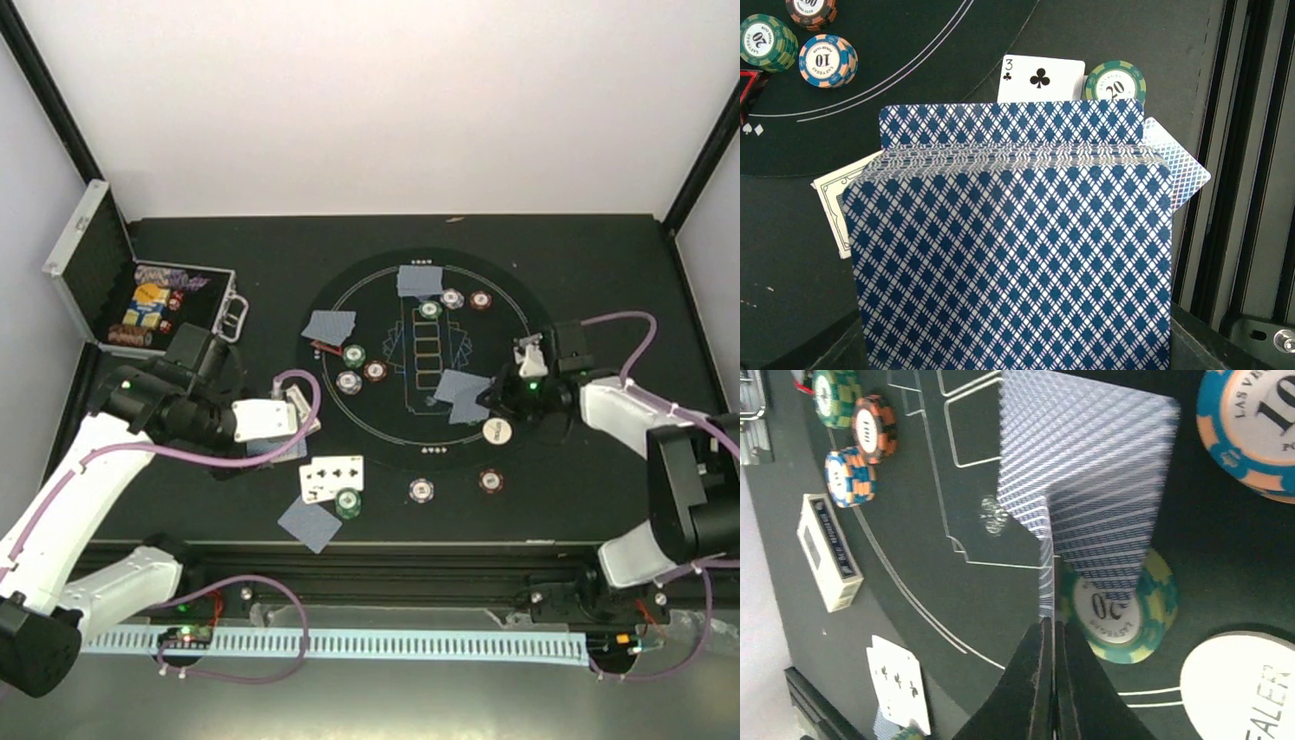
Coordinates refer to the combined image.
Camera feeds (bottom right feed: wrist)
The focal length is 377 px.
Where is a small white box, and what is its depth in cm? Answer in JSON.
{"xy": [828, 548], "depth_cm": 31.3}
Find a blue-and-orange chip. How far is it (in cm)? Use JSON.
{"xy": [1282, 400], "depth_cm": 8.4}
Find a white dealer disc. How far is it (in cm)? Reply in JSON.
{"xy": [1262, 687], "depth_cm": 10.4}
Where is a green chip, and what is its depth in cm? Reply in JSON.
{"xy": [1119, 610], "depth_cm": 12.0}
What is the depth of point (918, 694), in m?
0.28
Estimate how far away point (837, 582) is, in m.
0.31
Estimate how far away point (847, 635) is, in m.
0.38
